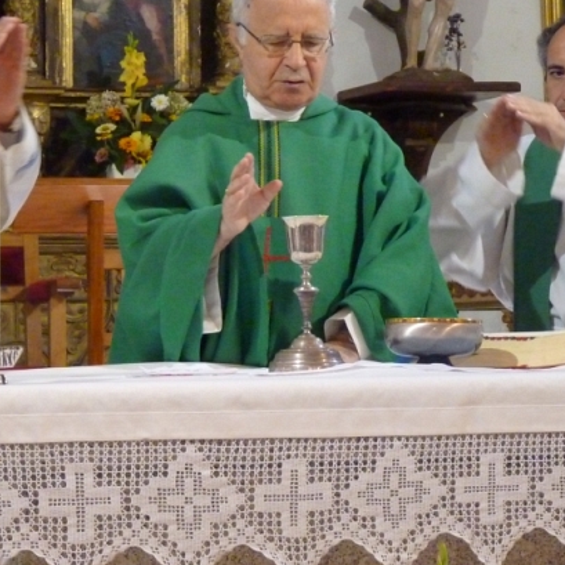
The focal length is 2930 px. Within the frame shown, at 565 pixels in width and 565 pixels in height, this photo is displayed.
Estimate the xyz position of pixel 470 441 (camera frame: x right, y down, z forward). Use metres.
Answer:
(0.25, 0.22, 3.96)

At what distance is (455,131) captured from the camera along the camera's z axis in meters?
15.9

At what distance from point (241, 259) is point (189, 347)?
1.16 ft

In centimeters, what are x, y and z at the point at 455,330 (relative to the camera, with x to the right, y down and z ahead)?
(29, 8, 492)

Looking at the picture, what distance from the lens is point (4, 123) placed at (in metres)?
6.25

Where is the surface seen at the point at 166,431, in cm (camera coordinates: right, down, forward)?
(-15, 20, 384)

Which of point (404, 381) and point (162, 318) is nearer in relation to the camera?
point (404, 381)

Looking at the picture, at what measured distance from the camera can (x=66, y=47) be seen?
50.1 ft

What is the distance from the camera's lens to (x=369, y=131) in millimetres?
6382

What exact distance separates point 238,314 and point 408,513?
1884 millimetres

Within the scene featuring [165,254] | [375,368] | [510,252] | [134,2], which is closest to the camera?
[375,368]

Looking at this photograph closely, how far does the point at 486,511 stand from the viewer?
3.94 metres

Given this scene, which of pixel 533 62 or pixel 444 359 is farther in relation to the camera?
pixel 533 62

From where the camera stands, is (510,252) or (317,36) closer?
(317,36)

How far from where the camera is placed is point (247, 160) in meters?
4.97

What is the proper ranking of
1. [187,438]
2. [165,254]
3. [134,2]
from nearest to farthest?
1. [187,438]
2. [165,254]
3. [134,2]

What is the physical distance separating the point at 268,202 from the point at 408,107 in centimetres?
1009

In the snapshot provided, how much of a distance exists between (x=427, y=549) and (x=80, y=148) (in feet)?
35.9

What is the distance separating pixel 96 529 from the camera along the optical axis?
12.7ft

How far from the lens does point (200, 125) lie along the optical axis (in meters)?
6.31

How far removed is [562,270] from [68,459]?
11.1 ft

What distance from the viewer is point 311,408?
3.86 metres

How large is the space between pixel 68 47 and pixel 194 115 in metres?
8.96
